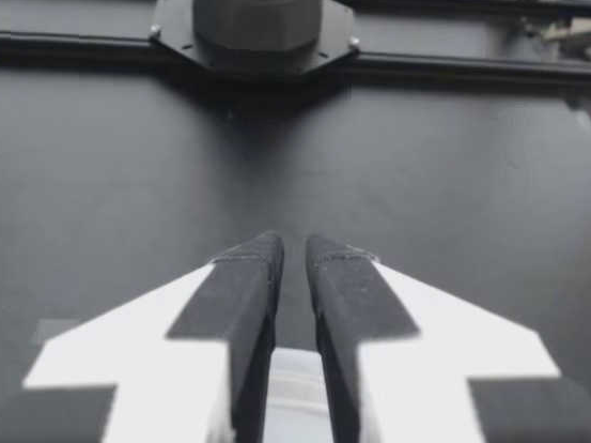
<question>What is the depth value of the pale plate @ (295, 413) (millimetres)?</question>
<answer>369 millimetres</answer>
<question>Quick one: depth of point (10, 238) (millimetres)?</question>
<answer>456 millimetres</answer>
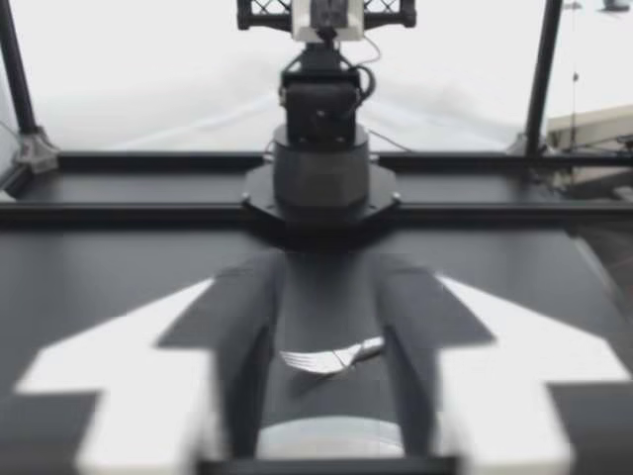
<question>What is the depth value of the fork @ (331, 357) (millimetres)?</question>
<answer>565 millimetres</answer>
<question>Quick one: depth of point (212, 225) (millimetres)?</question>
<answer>772 millimetres</answer>
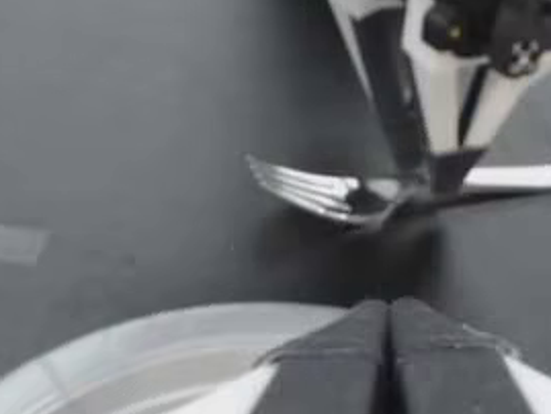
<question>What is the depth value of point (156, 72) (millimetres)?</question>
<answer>579 millimetres</answer>
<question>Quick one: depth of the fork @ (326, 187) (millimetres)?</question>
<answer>528 millimetres</answer>
